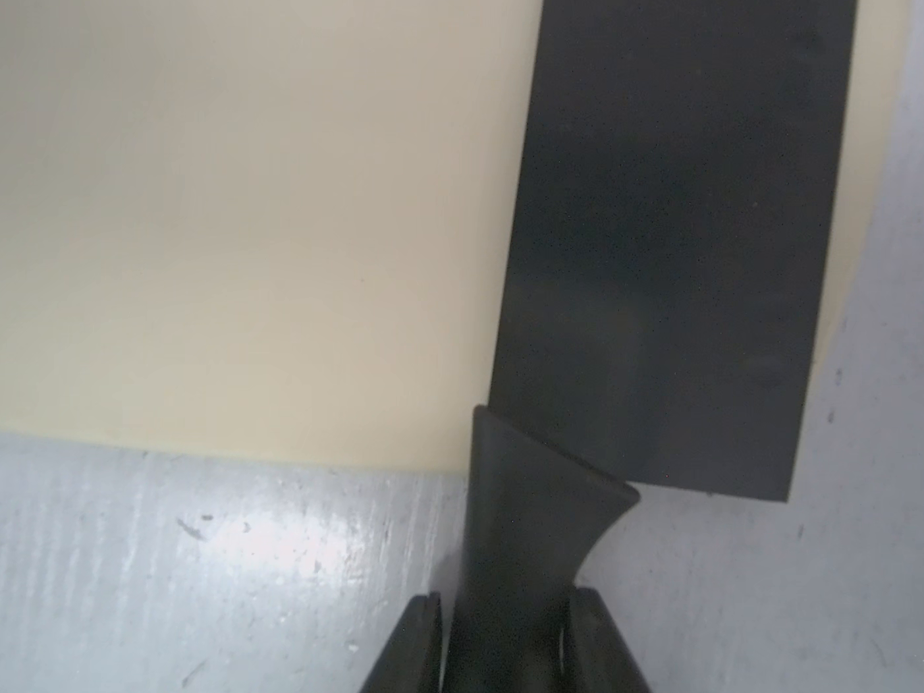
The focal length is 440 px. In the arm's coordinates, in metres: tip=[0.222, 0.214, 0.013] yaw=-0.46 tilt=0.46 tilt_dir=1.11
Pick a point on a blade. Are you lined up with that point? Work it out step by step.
Blade: at (668, 251)
Going straight down, the gripper lands at: (474, 603)
Error right in the image ≈ 0.041 m
Error up in the image ≈ 0.071 m
Image right, in the arm's axes = (cos(yaw), sin(yaw)) = (cos(-0.46), sin(-0.46)) = (0.896, -0.444)
Image up, in the arm's axes = (-sin(yaw), cos(yaw)) = (0.444, 0.896)
Move = error right × image right + error up × image up = 0.041 × (0.896, -0.444) + 0.071 × (0.444, 0.896) = (0.068, 0.045) m
Goal = tip + move = (0.222, 0.214) + (0.068, 0.045) = (0.290, 0.259) m
Length of the move = √(0.068² + 0.045²) = 0.082 m
Lined up (within 0.02 m)? 0.082 ≥ 0.02, so no
